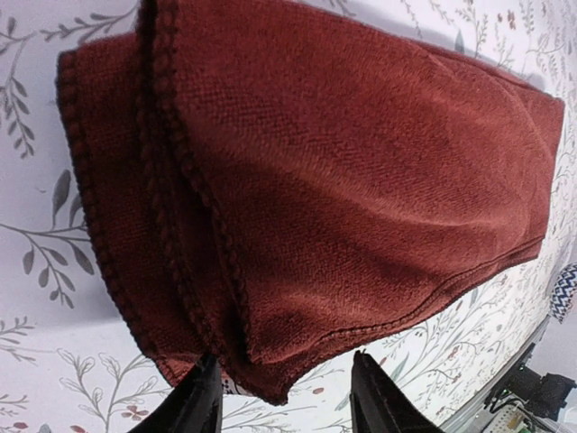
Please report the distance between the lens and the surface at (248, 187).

Maybe 92mm.

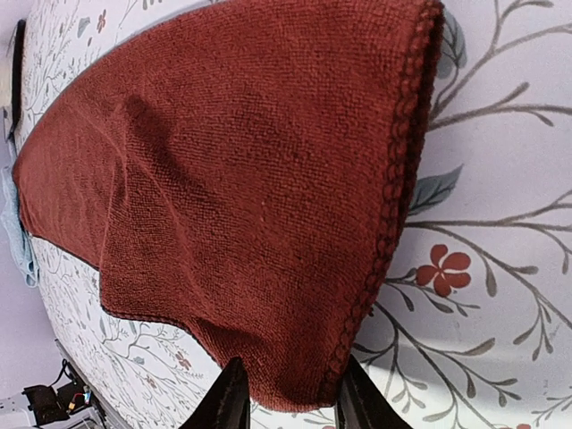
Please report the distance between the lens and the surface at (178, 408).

Maybe 201mm.

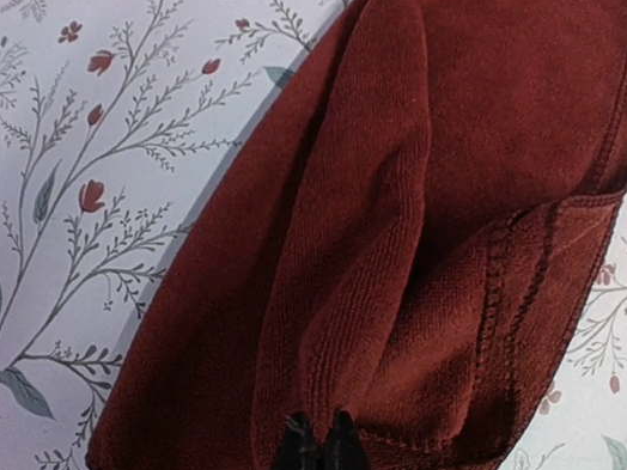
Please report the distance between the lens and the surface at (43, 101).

Maybe 178mm.

